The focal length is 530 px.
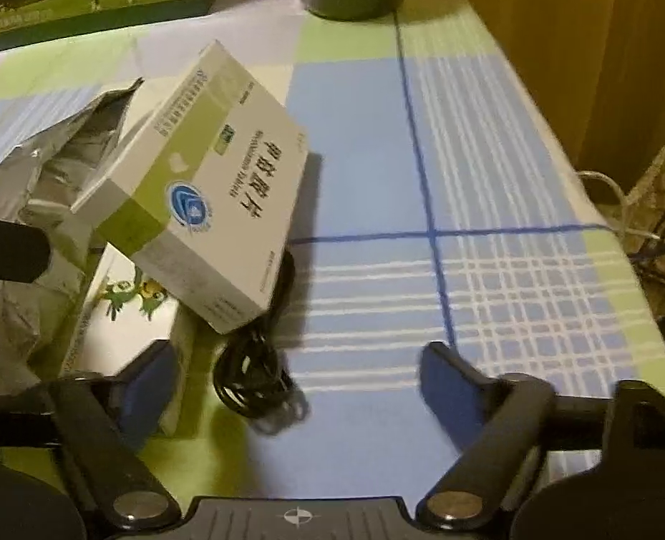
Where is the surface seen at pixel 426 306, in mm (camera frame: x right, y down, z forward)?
(38, 15, 212)

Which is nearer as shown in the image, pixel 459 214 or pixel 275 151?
pixel 275 151

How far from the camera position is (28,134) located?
0.320m

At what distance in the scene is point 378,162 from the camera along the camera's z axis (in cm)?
27.5

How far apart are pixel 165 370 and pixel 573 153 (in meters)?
0.795

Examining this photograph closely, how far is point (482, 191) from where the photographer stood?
0.256 metres

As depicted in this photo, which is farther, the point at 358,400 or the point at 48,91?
the point at 48,91

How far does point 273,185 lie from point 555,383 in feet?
0.443

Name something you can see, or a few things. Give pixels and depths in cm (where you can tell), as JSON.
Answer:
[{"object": "black coiled cable", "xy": [256, 380]}, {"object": "tilted white-green box", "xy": [206, 187], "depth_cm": 18.3}, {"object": "parrot-printed box", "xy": [127, 301], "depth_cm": 18.6}, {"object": "foil bag", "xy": [41, 187]}]

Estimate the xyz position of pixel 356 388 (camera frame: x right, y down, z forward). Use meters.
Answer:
(0.009, 0.043, 0.190)

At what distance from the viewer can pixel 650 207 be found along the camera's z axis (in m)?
0.718

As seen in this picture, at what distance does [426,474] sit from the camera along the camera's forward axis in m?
0.165

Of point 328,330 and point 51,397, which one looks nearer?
point 51,397

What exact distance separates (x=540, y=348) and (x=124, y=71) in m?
0.348

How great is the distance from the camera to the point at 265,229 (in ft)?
0.653

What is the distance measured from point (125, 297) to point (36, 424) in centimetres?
11.3

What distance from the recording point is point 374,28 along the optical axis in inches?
15.32

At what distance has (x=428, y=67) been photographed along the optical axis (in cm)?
34.2
